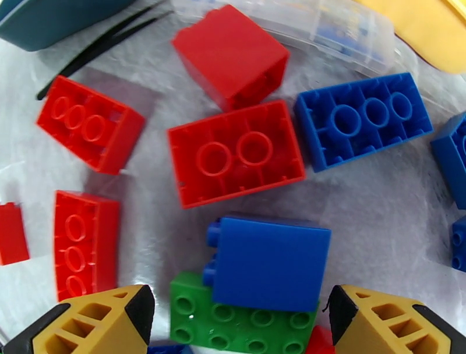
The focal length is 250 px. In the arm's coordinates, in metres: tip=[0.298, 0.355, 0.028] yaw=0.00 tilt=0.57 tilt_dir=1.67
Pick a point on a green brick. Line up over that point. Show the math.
Green brick: at (203, 322)
Spot straight below the gripper: (244, 300)
Offset right in the picture ≈ -0.018 m
Offset up in the picture ≈ -0.011 m
Picture right, in the arm's axes = (cos(yaw), sin(yaw)) = (cos(0.00), sin(0.00)) = (1.000, 0.000)
Picture up, in the arm's axes = (-sin(yaw), cos(yaw)) = (0.000, 1.000)
Move = offset right × picture right + offset up × picture up = -0.018 × (1.000, 0.000) + (-0.011) × (0.000, 1.000) = (-0.018, -0.011) m
New position = tip + move = (0.298, 0.355) + (-0.018, -0.011) = (0.280, 0.344) m
Length of the move = √((-0.018)² + (-0.011)²) = 0.021 m
Lined up before the move (within 0.02 m)? 0.021 ≥ 0.02, so no
